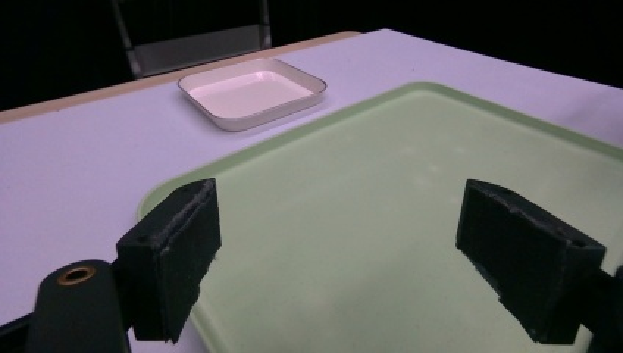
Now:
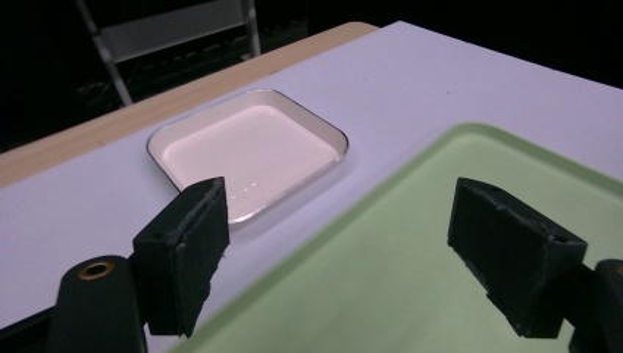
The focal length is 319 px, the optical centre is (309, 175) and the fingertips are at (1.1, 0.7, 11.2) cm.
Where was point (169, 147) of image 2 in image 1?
[194, 89]
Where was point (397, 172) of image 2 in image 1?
[358, 102]
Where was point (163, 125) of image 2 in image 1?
[189, 75]
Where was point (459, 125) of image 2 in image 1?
[412, 83]
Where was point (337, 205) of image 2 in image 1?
[310, 121]
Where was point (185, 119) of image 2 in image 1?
[208, 71]
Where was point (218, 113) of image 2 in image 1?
[232, 71]
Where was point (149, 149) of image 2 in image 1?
[179, 85]
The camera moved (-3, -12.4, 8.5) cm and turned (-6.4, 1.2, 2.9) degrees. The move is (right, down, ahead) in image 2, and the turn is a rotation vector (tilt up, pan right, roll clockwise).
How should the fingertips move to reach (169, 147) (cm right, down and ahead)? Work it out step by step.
Same point in image 1: (194, 89)
Lens distortion: small
Without the rotation = (194, 89) rotated by (6.4, -1.2, -2.9) degrees = (177, 55)
Shift in y = 55 - 147 = -92 px
Pixels from centre = 55 - 175 = -120 px
Depth = (focal length * move down - pixels from centre * move ahead) / shift = (319 * (-12.4) - (-120) * 8.5) / (-92) = (-3955.6 - (-1020)) / (-92) = -2935.6 / (-92) = 31.9 cm
Right of the camera = (x - centre x) * depth / focal length = (169 - 309) * 31.9 / 319 = -14.0 cm
Down from the camera = (y - centre y) * depth / focal length = (147 - 175) * 31.9 / 319 = -2.8 cm
From the fingertips = (right, down, depth) - fingertips = (-14.0, -2.8, 31.9) - (1.1, 0.7, 11.2) = (-15.1, -3.5, 20.7) cm
Between the fingers? no
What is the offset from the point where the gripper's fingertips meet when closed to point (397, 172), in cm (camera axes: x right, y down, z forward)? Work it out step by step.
Same point in image 1: (358, 102)
Lens distortion: small
Without the rotation = (358, 102) rotated by (6.4, -1.2, -2.9) degrees = (348, 61)
Shift in y = 61 - 172 = -111 px
Pixels from centre = 61 - 175 = -114 px
Depth = (focal length * move down - pixels from centre * move ahead) / shift = (319 * (-12.4) - (-114) * 8.5) / (-111) = (-3955.6 - (-969)) / (-111) = -2986.6 / (-111) = 26.9 cm
Right of the camera = (x - centre x) * depth / focal length = (397 - 309) * 26.9 / 319 = 7.4 cm
Down from the camera = (y - centre y) * depth / focal length = (172 - 175) * 26.9 / 319 = -0.3 cm
From the fingertips = (right, down, depth) - fingertips = (7.4, -0.3, 26.9) - (1.1, 0.7, 11.2) = (6.3, -1.0, 15.7) cm
Between the fingers? no
